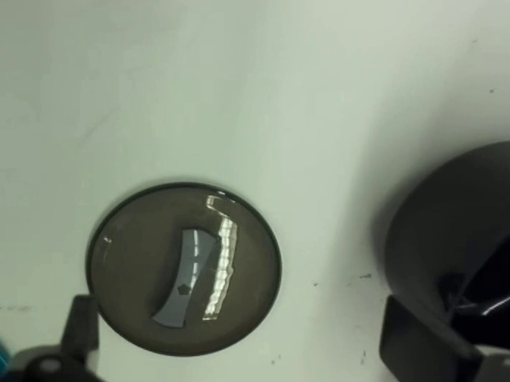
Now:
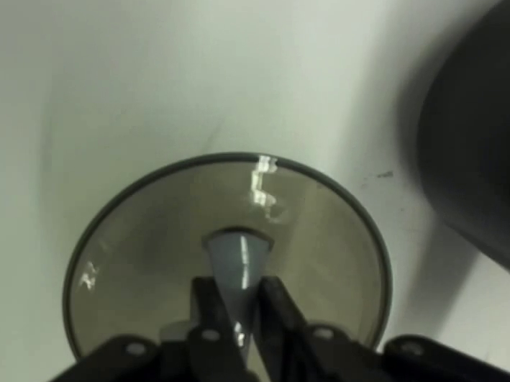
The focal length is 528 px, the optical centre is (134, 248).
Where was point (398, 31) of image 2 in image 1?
[369, 177]
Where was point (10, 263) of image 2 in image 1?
hidden
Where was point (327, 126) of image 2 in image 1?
[320, 240]
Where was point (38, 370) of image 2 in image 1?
out of view
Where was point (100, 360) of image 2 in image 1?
on the gripper
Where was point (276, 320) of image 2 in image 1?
on the gripper
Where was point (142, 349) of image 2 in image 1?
on the gripper
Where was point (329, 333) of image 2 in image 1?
on the gripper
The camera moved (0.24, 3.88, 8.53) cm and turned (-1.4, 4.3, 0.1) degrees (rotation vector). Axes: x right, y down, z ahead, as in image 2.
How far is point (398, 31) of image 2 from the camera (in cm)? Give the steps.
Same point in image 1: (369, 177)
Lens distortion: small
Corrected for the turn = (369, 177) rotated by (1.4, -4.3, -0.1) degrees = (324, 166)
Disparity in y = 166 - 31 = 135 px
Pixels from centre = 166 - 248 = -82 px
Depth = (focal length * move down - pixels from centre * move ahead) / disparity = (528 * 3.88 - (-82) * 8.53) / 135 = (2048.64 - (-699.46)) / 135 = 2748.1 / 135 = 20.4 cm
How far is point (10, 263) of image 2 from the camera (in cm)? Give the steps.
Same point in image 1: hidden, so can't triangulate
Depth by eye ~ 24.6 cm
